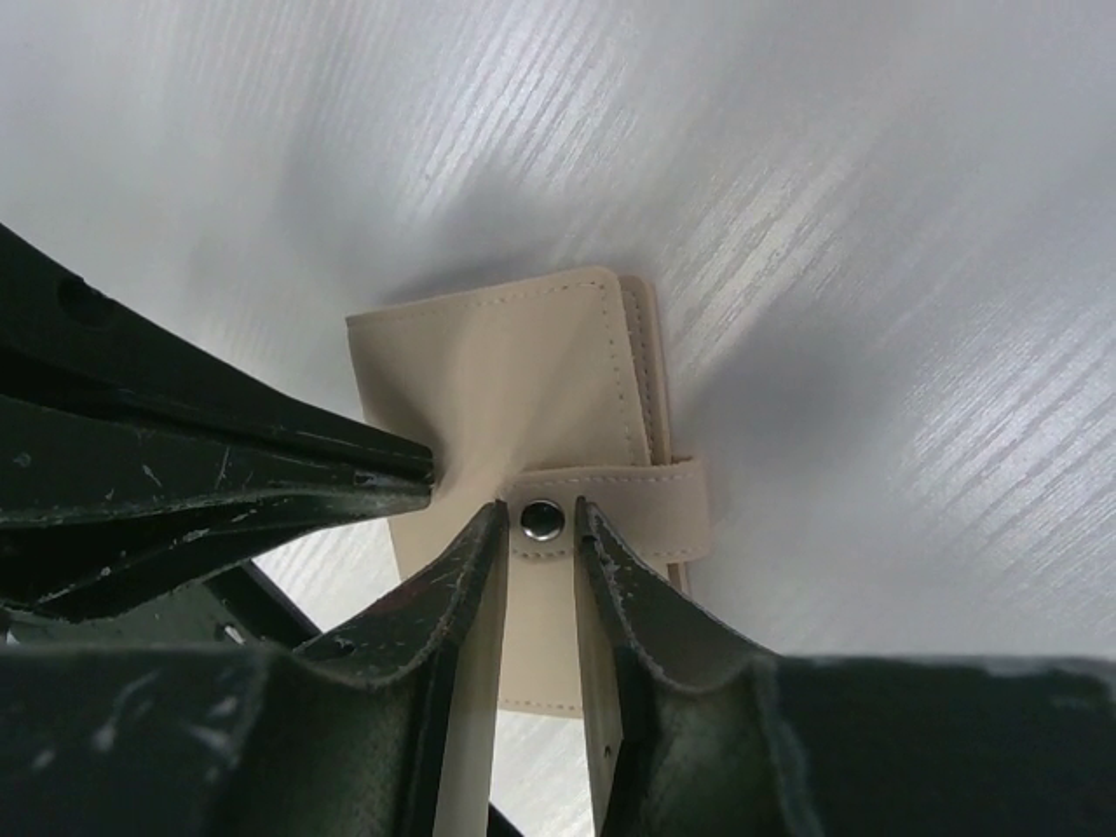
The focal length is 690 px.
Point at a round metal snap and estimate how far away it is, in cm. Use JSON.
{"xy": [544, 518], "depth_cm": 15.5}
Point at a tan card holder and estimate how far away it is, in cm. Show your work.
Position in the image: (532, 387)
Edges: (499, 287), (575, 629)
Size in pixels = √((575 − 499)² + (629 − 287)²) = 350 px
Physical size ≈ 8.4 cm
Depth = focal length × physical size / size in pixels = 690 × 8.4 / 350 = 16.6 cm
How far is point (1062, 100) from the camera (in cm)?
11.1
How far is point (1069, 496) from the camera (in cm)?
12.4
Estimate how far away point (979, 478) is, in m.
0.129
